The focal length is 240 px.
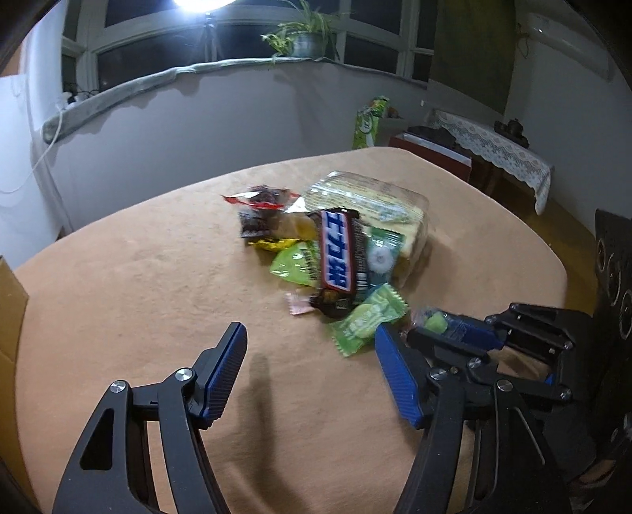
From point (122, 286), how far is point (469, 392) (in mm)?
242

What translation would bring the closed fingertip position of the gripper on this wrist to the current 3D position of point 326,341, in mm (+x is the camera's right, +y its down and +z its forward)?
(10, 14, 16)

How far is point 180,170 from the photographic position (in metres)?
0.61

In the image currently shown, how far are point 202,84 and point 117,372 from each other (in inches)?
27.40

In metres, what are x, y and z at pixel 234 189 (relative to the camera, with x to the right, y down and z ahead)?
(-0.094, -0.089, 0.280)

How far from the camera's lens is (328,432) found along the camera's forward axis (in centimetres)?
10.5

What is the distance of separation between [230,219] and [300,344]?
0.496ft

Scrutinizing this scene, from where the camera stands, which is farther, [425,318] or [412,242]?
[412,242]

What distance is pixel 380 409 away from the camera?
0.374 ft

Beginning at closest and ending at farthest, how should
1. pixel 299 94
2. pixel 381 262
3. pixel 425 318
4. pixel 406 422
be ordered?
pixel 406 422 < pixel 425 318 < pixel 381 262 < pixel 299 94

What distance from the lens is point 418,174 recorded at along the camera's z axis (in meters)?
0.35

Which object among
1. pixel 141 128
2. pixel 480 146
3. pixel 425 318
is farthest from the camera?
pixel 480 146

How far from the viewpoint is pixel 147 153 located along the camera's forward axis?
1.696 feet

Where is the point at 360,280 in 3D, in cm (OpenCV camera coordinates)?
(3.1, 1.1, 15.3)

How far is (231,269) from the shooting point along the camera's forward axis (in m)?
0.19

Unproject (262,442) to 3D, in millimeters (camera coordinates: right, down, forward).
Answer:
(-25, 92, 99)

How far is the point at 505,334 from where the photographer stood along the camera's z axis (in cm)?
11.2

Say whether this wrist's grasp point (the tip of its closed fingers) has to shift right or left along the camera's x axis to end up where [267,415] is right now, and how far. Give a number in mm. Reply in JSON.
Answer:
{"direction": "left", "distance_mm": 23}

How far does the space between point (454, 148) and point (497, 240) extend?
0.93 metres

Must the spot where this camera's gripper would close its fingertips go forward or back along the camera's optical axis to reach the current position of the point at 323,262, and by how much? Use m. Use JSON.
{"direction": "forward", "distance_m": 0.023}

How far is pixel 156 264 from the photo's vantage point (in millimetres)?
185

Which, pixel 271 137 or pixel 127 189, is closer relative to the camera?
pixel 127 189

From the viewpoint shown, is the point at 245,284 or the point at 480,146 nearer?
the point at 245,284

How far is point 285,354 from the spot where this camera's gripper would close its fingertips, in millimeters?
26

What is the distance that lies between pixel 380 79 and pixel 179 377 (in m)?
1.10

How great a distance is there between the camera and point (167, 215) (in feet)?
0.78

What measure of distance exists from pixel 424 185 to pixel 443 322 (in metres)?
0.26
